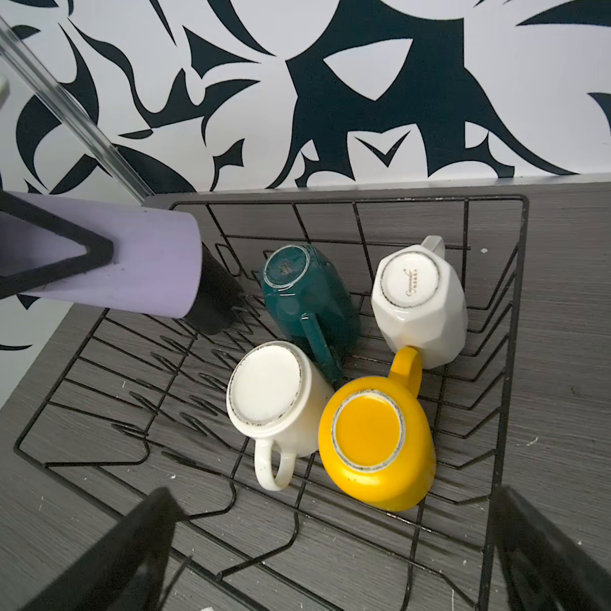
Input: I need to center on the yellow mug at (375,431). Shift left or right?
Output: Easy: right.
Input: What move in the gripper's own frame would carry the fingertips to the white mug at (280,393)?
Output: You'd move 4 centimeters left, 10 centimeters down and 17 centimeters forward.
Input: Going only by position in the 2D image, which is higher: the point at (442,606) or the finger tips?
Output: In the 2D image, the finger tips appear higher than the point at (442,606).
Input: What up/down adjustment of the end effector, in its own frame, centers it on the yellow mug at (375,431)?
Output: Move the gripper 9 centimeters down.
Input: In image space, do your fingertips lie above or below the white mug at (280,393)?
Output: In the image, the fingertips are below the white mug at (280,393).
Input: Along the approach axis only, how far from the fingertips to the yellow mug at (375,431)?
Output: 11 centimeters forward.
